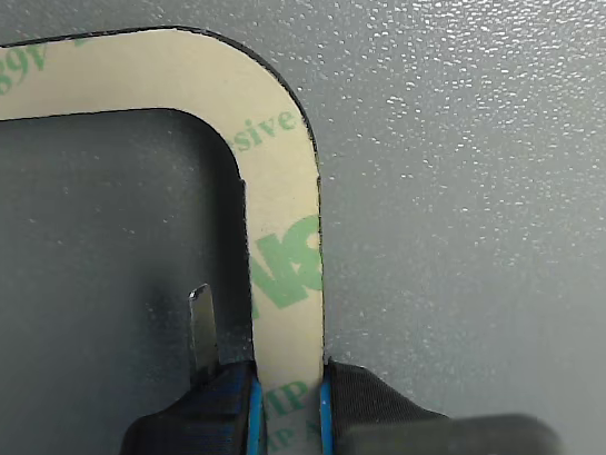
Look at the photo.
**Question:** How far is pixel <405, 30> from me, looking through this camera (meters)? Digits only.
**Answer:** 0.117

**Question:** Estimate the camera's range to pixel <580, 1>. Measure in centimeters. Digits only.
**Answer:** 11.4

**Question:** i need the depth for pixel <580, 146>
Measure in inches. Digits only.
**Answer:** 5.0

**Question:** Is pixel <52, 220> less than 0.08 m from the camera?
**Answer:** no

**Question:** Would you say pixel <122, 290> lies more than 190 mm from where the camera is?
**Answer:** no

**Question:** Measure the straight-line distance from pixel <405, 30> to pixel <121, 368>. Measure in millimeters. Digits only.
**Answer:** 82

